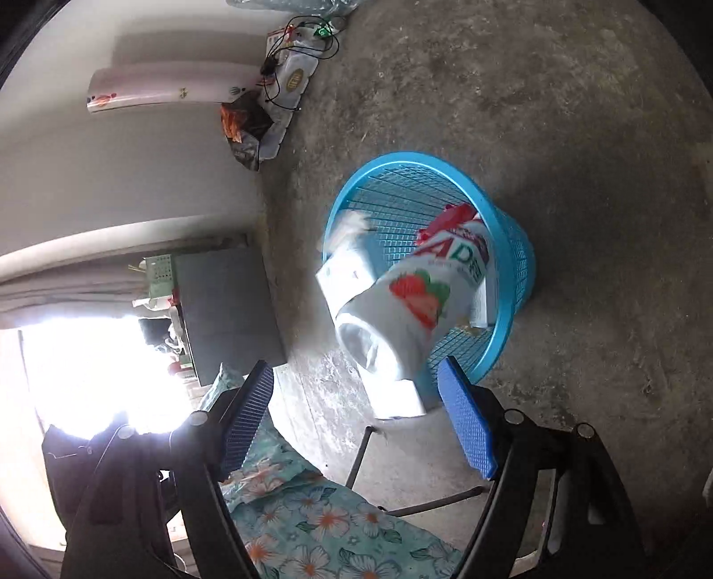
**Question:** In the actual world, the grey cabinet at 232,312 is how far from point 297,455 in cm?
**Answer:** 81.9

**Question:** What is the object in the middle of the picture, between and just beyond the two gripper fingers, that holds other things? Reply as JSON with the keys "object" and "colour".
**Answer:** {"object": "plastic mesh basket", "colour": "blue"}

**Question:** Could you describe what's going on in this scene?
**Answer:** A gripper with blue-padded fingers is positioned near a blue mesh basket that has a white bottle with a strawberry picture and some white items in or over it. The room has a concrete floor, a grey cabinet near a bright window, and a floral fabric in the foreground. The view is tilted, so the wall and window appear on the left.

**Question:** How much more remote from the camera is point 251,335 than point 289,181 in cm?
**Answer:** 23.1

**Question:** Judge whether point 363,523 lies more than 20 cm away from the camera. Reply YES or NO.
**Answer:** YES

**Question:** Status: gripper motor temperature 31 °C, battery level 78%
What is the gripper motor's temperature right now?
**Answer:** The gripper motor temperature is 31 °C.

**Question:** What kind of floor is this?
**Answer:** Bare grey concrete

